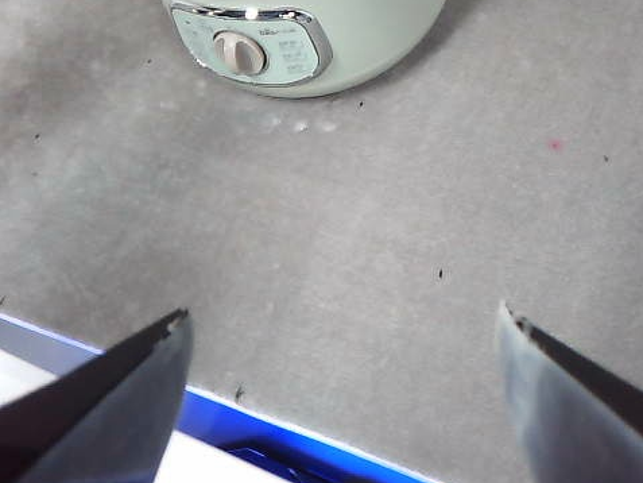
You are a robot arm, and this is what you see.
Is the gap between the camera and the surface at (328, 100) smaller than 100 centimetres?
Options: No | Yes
Yes
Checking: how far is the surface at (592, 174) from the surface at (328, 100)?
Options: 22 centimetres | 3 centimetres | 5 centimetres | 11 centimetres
22 centimetres
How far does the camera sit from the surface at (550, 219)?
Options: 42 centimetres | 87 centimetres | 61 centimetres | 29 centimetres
42 centimetres
